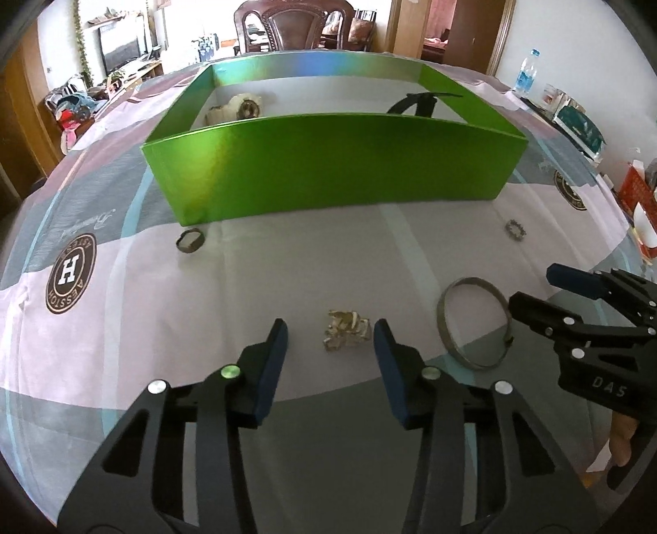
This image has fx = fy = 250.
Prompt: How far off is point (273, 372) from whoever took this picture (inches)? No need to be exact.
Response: about 3 in

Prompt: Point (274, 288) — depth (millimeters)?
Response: about 143 mm

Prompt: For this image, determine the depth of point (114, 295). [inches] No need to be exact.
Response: about 5 in

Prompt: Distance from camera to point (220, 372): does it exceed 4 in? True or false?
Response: false

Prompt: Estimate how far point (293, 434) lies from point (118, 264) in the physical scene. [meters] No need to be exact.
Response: about 0.17 m

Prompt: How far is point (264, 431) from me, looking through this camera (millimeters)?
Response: about 99 mm

